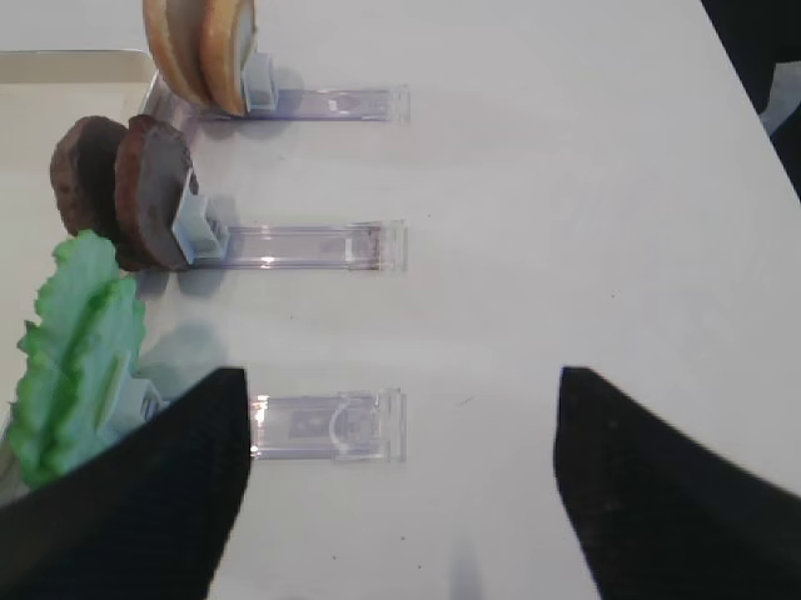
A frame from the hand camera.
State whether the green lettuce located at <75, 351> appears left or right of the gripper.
The green lettuce located at <75, 351> is positioned to the gripper's left.

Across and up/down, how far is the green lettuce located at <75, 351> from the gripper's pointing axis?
To line the gripper up with the green lettuce located at <75, 351> in its own frame, it should move 13.2cm left and 5.0cm down.

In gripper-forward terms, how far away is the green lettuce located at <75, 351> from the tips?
Moving straight along its axis, the tool tip reaches the level of the green lettuce located at <75, 351> after 11.7cm.

